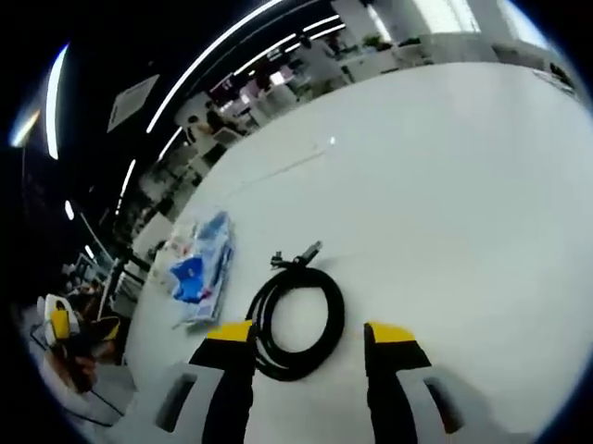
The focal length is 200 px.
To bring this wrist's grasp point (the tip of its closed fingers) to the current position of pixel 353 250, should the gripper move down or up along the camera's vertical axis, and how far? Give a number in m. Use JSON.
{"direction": "up", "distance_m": 0.037}

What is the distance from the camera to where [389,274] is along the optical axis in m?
0.149

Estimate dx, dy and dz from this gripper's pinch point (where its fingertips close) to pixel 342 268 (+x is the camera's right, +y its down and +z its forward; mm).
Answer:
(21, -20, 50)

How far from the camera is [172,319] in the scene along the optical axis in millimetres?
285

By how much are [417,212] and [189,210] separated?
30.59 inches

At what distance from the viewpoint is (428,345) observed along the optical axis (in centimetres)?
9.8

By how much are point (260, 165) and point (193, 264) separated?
315 millimetres

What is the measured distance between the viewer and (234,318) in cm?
20.8

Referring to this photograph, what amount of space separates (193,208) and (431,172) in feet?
2.428

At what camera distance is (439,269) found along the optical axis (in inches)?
4.98

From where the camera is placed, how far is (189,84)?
319.1 cm

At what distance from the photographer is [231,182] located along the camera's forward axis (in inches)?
21.60

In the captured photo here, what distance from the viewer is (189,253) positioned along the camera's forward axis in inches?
15.91

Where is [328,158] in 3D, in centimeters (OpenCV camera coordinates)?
(3.7, -12.4, 32.0)

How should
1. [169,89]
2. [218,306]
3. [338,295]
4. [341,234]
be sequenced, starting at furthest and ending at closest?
[169,89] → [218,306] → [341,234] → [338,295]

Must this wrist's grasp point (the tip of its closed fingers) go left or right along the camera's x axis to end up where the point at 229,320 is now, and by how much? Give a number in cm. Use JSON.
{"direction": "left", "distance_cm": 10.7}

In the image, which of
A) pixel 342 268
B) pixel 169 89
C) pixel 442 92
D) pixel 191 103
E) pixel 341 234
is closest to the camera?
pixel 342 268

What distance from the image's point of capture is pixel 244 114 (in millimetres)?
3101

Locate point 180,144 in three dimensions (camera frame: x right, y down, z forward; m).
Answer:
(-3.219, -2.186, 3.857)

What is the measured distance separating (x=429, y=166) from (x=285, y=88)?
95.72 inches

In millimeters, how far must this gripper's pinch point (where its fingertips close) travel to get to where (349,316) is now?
33

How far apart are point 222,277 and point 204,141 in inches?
131.02

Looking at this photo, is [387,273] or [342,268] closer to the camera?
[387,273]

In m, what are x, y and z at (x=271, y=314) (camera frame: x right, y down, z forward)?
(-0.034, 0.080, 0.172)

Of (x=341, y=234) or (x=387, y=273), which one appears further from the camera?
(x=341, y=234)

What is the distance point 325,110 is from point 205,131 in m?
3.010

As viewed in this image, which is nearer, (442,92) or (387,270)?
(387,270)
